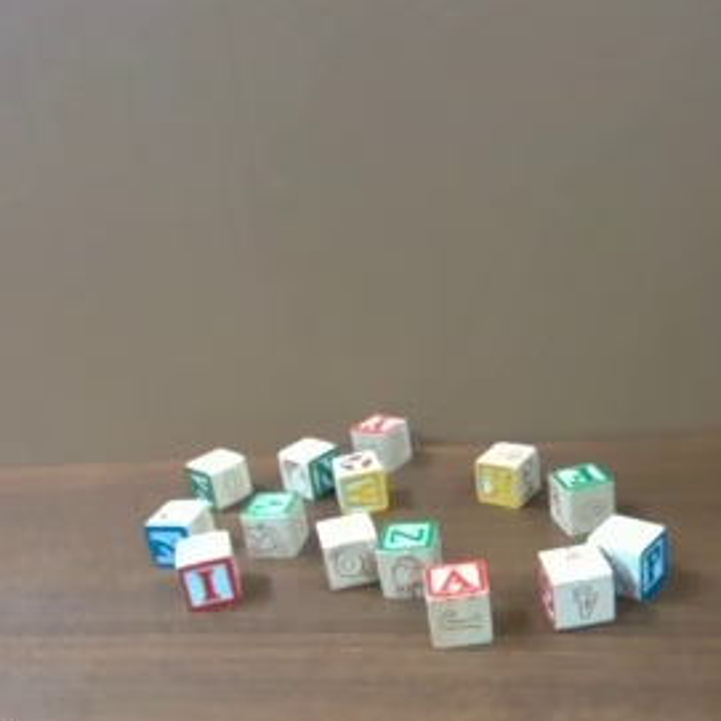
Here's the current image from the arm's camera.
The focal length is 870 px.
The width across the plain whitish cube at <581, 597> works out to 3.4 centimetres.
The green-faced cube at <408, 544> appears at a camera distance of 45.9 centimetres.
